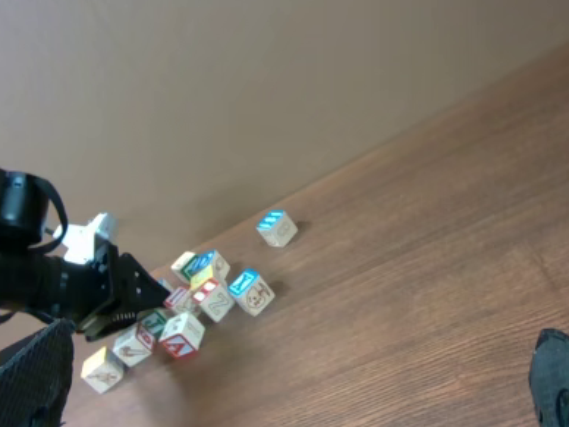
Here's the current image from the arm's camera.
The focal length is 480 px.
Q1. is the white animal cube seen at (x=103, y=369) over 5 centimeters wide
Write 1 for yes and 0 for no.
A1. 0

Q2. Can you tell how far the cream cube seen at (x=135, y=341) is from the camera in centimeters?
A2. 51.1 centimeters

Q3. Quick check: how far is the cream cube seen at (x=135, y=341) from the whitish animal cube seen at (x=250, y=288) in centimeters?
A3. 15.5 centimeters

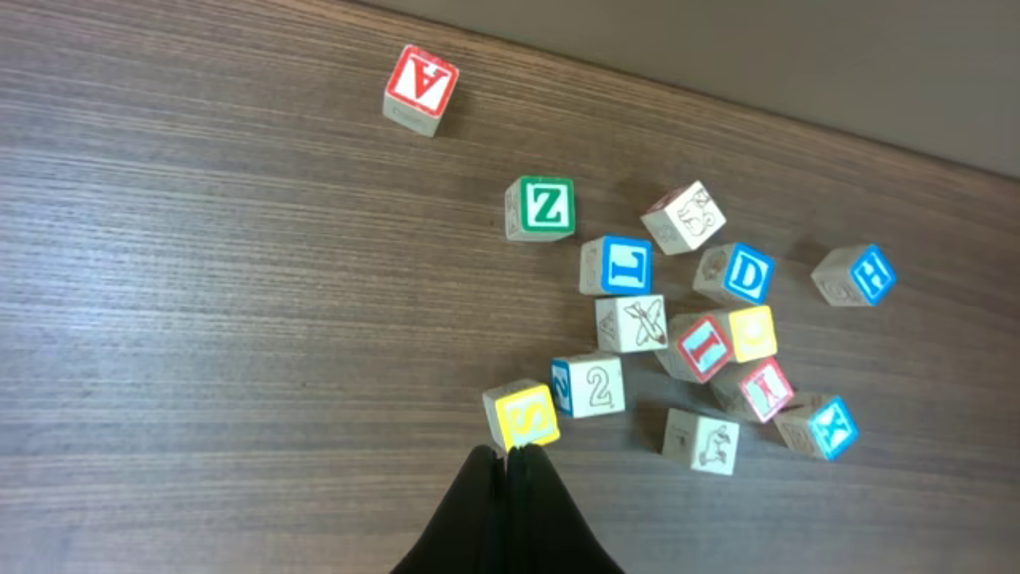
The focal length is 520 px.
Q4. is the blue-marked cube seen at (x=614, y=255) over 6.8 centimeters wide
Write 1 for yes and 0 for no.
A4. 0

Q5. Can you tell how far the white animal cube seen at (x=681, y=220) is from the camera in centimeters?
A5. 29.5 centimeters

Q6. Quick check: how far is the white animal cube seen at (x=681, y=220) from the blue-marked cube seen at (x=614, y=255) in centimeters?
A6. 4.7 centimeters

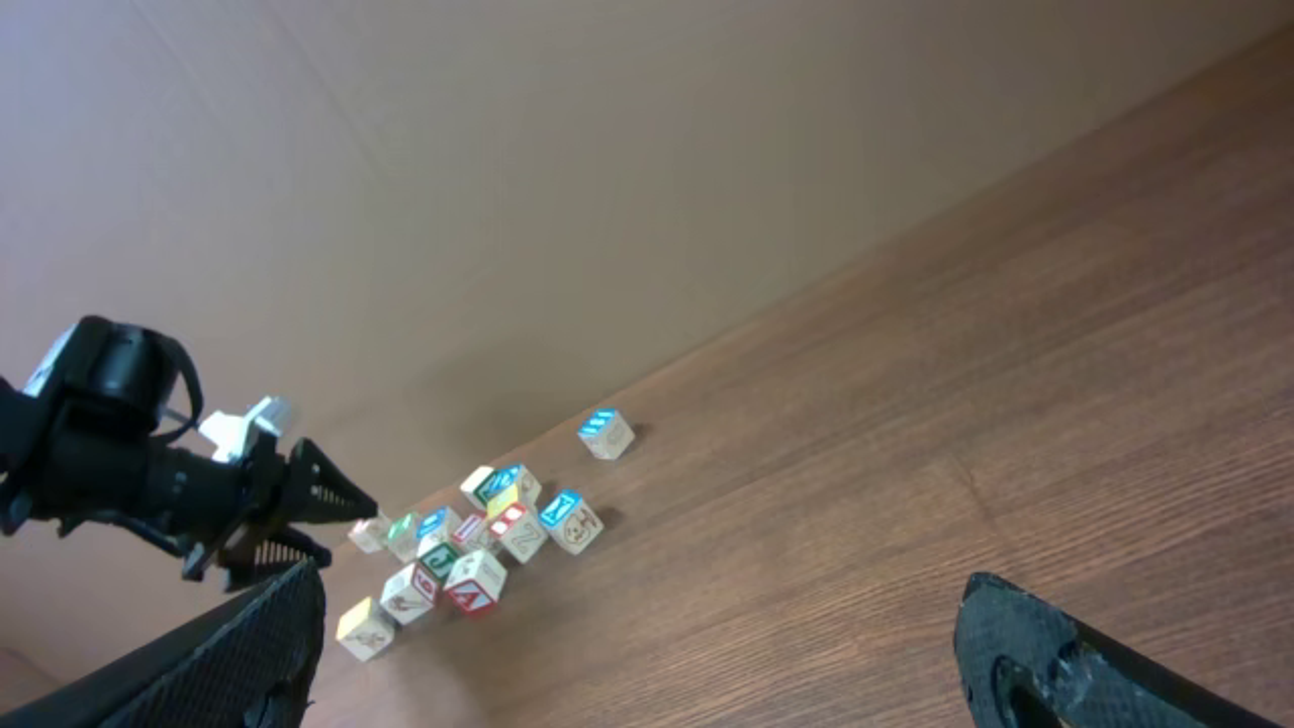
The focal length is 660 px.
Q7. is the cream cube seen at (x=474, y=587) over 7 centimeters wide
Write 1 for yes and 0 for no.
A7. 0

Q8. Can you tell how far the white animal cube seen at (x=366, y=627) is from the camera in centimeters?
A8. 50.5 centimeters

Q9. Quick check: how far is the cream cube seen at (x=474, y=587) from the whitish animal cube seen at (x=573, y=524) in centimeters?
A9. 8.5 centimeters

